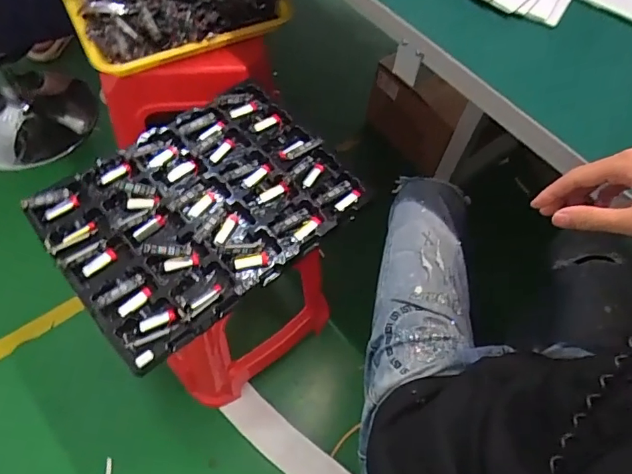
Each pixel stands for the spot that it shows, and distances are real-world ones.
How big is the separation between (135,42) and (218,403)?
73.9 centimetres

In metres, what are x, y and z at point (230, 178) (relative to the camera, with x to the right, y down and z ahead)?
(-0.135, -0.092, 0.779)

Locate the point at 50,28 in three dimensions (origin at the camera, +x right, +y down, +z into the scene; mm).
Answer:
(-600, -471, 1112)

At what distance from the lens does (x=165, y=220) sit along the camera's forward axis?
735mm

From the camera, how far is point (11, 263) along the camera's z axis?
4.546 ft

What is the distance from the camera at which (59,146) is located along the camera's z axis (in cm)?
148.8

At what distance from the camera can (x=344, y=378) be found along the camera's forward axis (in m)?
1.19

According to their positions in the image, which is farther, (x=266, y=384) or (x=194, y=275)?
(x=266, y=384)

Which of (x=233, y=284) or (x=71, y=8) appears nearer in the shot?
(x=233, y=284)

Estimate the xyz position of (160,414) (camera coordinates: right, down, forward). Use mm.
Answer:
(-326, 374, 1037)

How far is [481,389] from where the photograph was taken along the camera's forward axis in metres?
0.47

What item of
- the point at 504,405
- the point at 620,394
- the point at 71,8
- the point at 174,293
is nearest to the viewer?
the point at 620,394

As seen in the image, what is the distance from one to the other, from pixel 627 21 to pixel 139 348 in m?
0.74

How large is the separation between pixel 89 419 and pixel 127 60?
0.72 m

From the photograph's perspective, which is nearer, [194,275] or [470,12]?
[470,12]

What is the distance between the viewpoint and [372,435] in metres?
0.53

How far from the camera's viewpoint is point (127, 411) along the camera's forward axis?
1037mm

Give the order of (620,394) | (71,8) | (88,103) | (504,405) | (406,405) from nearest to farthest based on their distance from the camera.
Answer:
(620,394) < (504,405) < (406,405) < (71,8) < (88,103)

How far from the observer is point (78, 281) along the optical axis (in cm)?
69.0

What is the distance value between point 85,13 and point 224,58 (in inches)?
9.94

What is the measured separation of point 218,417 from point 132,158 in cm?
58.3

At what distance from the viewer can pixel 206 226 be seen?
28.26 inches

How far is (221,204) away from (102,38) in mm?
404
